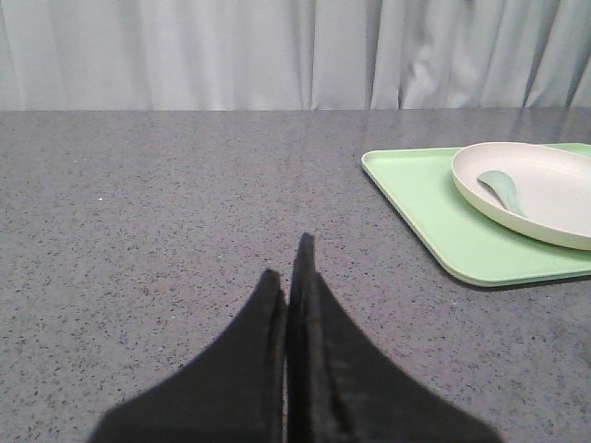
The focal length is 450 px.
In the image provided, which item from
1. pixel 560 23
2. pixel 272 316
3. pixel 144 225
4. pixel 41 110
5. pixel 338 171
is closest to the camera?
pixel 272 316

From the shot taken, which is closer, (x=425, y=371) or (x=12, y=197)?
(x=425, y=371)

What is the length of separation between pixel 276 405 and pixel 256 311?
21mm

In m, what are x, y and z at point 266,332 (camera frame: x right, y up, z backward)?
(-0.006, -0.025, -0.086)

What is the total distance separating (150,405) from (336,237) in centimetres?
38.5

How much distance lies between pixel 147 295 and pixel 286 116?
17.74 inches

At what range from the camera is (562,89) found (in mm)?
873

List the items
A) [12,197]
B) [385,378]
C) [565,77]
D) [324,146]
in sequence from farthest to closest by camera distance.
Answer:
[565,77] > [324,146] > [12,197] > [385,378]

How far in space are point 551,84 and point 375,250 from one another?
2.139ft

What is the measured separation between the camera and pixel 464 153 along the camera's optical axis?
1.859ft

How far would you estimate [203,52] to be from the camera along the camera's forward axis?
69.7cm

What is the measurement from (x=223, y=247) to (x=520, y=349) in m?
0.254

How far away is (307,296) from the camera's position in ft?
0.335

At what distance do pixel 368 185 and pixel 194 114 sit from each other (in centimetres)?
32.7

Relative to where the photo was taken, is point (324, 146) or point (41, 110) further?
point (41, 110)

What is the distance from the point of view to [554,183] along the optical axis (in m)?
0.565

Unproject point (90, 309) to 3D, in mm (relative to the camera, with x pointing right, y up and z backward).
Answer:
(-154, -81, -340)

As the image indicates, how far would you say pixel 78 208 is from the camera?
46.0 cm

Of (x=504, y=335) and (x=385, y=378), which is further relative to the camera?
(x=504, y=335)

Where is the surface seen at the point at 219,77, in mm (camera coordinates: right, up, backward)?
(-122, 197, -721)

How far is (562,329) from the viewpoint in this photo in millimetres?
353

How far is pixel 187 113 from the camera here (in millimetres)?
718

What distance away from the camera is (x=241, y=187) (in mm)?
518
